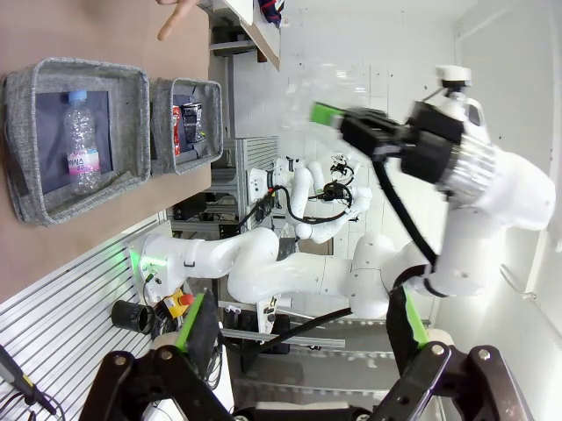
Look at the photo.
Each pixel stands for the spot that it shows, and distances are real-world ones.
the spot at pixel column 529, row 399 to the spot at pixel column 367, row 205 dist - 188.8 cm
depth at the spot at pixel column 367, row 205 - 186.1 cm
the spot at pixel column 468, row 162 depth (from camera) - 31.7 cm
